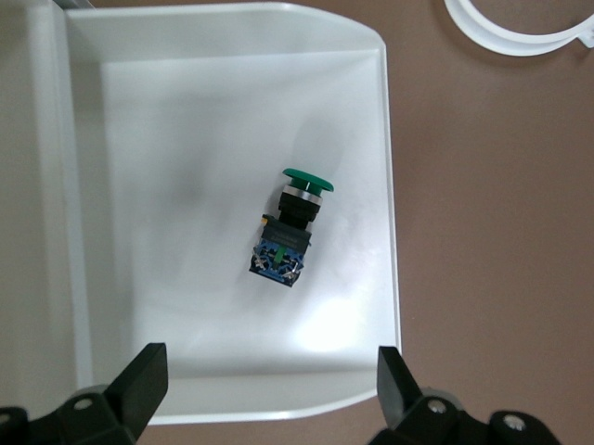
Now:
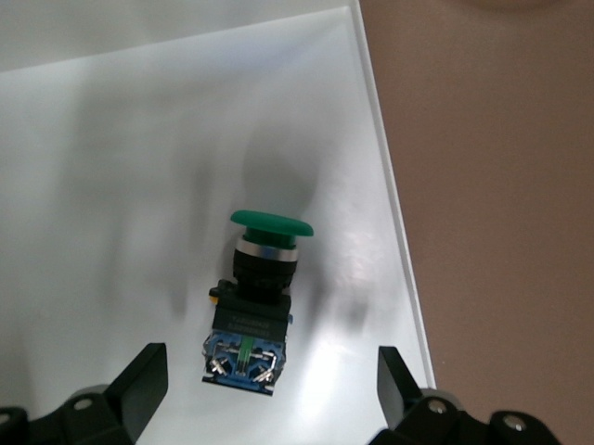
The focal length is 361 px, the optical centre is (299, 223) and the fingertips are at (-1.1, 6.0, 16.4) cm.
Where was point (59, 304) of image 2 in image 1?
[159, 213]
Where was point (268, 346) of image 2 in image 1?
[294, 255]
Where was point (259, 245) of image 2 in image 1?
[299, 189]
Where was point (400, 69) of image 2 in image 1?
[411, 97]
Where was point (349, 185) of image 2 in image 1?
[361, 167]
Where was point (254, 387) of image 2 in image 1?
[281, 279]
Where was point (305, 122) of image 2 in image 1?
[338, 121]
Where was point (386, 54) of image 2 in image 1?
[402, 84]
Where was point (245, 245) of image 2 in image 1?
[289, 188]
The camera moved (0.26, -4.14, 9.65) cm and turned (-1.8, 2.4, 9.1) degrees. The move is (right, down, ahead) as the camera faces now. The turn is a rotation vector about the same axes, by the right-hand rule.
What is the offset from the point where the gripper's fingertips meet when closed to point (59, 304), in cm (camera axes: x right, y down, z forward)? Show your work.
Match in image 1: (159, 213)
Lens distortion: small
With the camera's turn undone = (159, 213) rotated by (1.8, -2.4, -9.1) degrees = (141, 225)
Parallax in x = 141 - 59 = 82 px
Pixels from centre = 141 - 299 = -158 px
Depth = (focal length * move right - pixels from centre * move ahead) / parallax = (361 * 0.26 - (-158) * 9.65) / 82 = (93.86 - (-1524.7)) / 82 = 1618.56 / 82 = 19.7 cm
Right of the camera ~ -13.3 cm
Down from the camera ~ 4.4 cm
Offset = (right, down, depth) - fingertips = (-13.3, 4.4, 19.7) - (-1.1, 6.0, 16.4) = (-12.2, -1.6, 3.3) cm
Between the fingers? no
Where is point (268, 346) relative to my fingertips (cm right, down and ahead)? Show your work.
Match in image 1: (294, 255)
Lens distortion: small
With the camera's turn undone = (294, 255) rotated by (1.8, -2.4, -9.1) degrees = (283, 245)
Parallax in y = 245 - 346 = -101 px
Pixels from centre = 245 - 223 = 22 px
Depth = (focal length * move down - pixels from centre * move ahead) / parallax = (361 * (-4.14) - 22 * 9.65) / (-101) = (-1494.54 - 212.3) / (-101) = -1706.84 / (-101) = 16.9 cm
Right of the camera = (x - centre x) * depth / focal length = (268 - 299) * 16.9 / 361 = -1.5 cm
Down from the camera = (y - centre y) * depth / focal length = (346 - 223) * 16.9 / 361 = 5.8 cm
Offset = (right, down, depth) - fingertips = (-1.5, 5.8, 16.9) - (-1.1, 6.0, 16.4) = (-0.4, -0.2, 0.5) cm
Between the fingers? yes
